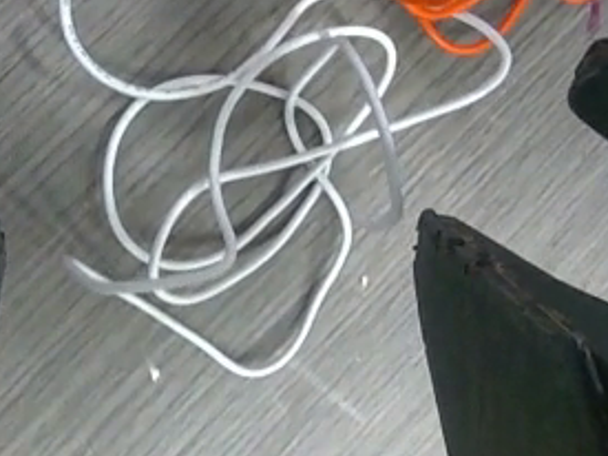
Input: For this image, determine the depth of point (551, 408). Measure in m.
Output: 0.093m
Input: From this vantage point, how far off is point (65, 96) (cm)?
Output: 15.3cm
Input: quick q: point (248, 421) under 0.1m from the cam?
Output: no
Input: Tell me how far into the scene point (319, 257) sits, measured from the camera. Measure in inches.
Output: 7.4in
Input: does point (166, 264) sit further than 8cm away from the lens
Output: yes
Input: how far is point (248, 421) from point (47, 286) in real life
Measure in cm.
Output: 5.6cm
